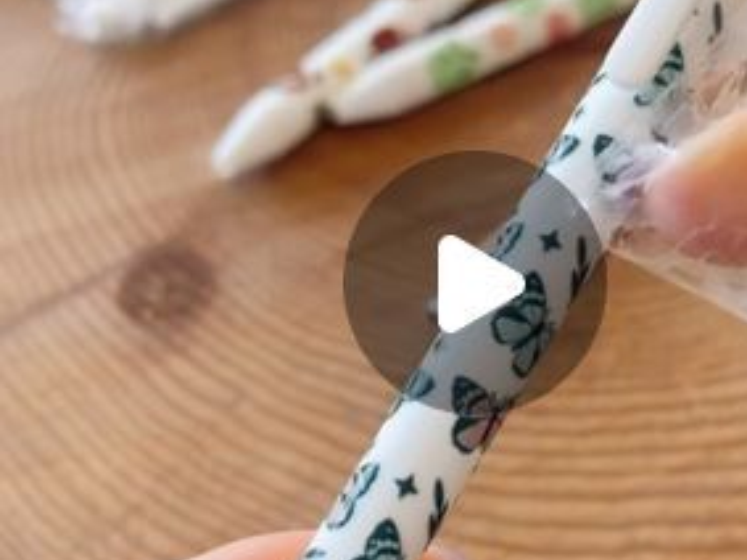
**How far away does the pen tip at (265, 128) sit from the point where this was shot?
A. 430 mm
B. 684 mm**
A.

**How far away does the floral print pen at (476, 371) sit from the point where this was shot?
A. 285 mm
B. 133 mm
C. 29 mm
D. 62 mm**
A.

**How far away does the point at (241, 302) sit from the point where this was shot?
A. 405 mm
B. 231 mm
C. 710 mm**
A.

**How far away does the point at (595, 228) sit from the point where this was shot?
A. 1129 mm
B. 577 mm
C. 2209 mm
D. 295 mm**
D.

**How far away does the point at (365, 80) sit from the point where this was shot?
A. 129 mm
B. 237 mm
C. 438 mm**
C.

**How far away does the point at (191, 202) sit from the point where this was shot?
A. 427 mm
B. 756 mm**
A.

